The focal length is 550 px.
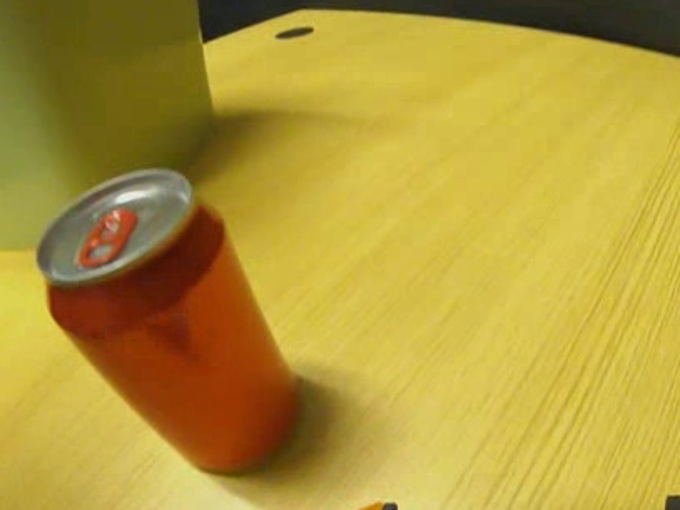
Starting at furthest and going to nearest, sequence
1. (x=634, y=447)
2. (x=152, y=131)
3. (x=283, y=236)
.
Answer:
(x=152, y=131) → (x=283, y=236) → (x=634, y=447)

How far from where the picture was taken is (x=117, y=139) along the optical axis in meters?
0.305

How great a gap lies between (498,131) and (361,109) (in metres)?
0.117

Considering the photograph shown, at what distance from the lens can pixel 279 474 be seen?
177 mm

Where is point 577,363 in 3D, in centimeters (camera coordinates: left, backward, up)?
(-8.9, -18.9, -4.6)

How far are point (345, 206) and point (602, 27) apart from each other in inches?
18.72

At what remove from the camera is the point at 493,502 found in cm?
15.1

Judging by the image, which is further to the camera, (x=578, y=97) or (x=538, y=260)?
(x=578, y=97)

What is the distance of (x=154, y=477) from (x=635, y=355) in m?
0.195

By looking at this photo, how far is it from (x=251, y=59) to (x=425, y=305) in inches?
19.96

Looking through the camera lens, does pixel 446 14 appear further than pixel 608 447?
Yes

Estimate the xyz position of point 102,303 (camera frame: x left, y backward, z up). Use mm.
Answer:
(61, -130, -11)

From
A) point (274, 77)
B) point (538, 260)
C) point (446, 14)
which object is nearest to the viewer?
point (538, 260)

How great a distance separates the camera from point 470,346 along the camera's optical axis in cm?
20.7

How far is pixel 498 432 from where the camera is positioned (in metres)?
0.172

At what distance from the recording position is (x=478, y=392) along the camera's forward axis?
18.8 cm

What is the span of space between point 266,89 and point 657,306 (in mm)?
424

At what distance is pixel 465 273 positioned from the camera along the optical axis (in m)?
0.244

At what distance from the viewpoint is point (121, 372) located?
0.143 metres

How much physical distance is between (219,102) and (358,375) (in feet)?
1.257

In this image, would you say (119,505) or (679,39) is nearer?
(119,505)

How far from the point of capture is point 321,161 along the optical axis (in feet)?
1.183

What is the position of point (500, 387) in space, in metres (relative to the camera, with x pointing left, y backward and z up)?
(-0.057, -0.188, -0.054)
